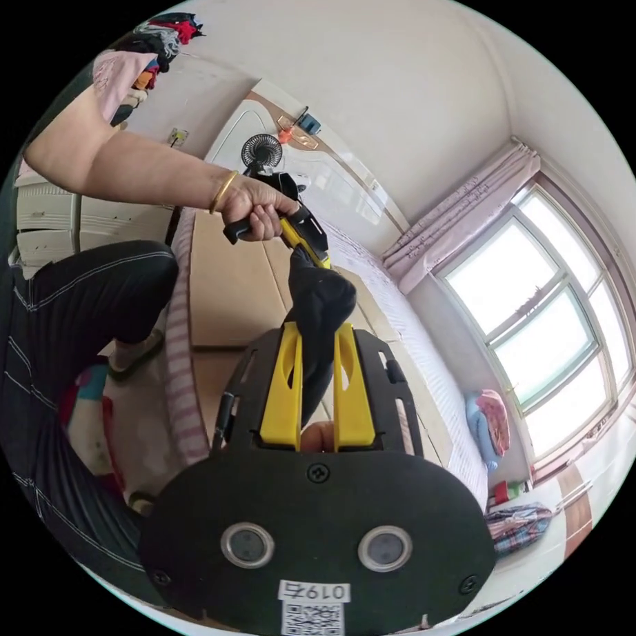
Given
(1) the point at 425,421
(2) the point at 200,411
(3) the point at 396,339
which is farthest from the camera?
(3) the point at 396,339

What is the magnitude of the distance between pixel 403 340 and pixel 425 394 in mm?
403

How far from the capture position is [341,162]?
4.015 ft

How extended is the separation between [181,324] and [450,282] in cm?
281.9

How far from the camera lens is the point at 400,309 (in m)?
1.650

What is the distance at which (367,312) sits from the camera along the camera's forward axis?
102.7 centimetres

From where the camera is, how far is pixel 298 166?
3.674 ft

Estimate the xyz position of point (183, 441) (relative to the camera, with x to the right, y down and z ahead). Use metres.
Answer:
(-0.228, 0.205, 0.236)

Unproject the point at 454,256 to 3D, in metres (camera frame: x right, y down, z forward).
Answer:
(1.840, -0.835, 2.151)

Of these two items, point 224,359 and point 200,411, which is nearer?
point 200,411

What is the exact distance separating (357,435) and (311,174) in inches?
62.59

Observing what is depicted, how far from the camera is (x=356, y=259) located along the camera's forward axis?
161.8cm

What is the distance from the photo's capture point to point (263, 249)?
2.319 feet

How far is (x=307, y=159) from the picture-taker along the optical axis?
1104mm

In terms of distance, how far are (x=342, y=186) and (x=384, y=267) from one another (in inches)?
47.49

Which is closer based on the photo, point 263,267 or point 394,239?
point 263,267

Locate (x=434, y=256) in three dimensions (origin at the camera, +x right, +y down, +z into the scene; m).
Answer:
(1.391, -0.744, 1.996)

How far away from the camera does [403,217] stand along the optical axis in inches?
78.58

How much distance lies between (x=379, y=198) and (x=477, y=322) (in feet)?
6.103

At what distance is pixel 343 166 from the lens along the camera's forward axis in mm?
1258

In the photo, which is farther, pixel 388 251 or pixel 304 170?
pixel 388 251

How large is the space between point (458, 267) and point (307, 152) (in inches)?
89.44

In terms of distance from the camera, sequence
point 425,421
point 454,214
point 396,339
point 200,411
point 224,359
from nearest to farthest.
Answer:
point 200,411 → point 224,359 → point 425,421 → point 396,339 → point 454,214
